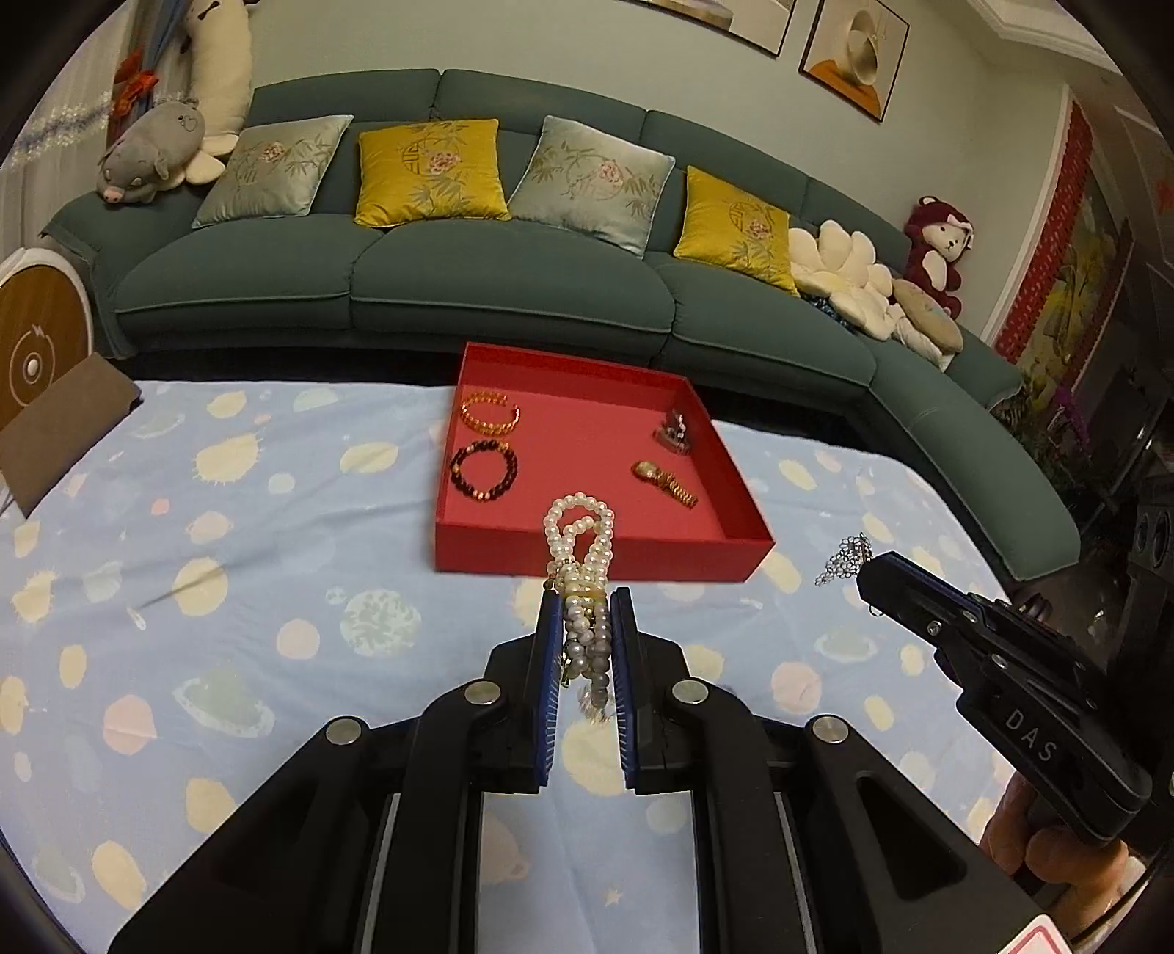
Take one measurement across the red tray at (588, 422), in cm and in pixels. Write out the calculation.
Physical span: about 25.4 cm
Opposite edges: (444, 456), (742, 479)
Span in the image = sqrt((742 - 444)^2 + (479 - 456)^2) = 299 px
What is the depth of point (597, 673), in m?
0.114
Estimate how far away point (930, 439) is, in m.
0.933
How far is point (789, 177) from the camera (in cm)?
132.4
